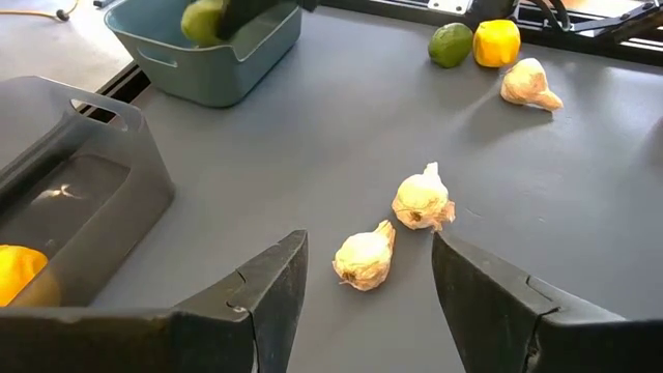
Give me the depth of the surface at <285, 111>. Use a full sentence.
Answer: In camera coordinates, the surface at <285, 111> has a depth of 355 mm.
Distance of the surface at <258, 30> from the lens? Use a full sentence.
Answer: From the viewpoint of this photo, the surface at <258, 30> is 432 mm away.
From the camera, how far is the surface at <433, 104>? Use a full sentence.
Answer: Seen from the camera, the surface at <433, 104> lies at a depth of 359 mm.
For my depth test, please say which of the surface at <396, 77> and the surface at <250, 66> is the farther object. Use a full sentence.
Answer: Looking at the surface at <396, 77> and the surface at <250, 66>, the one further back is the surface at <396, 77>.
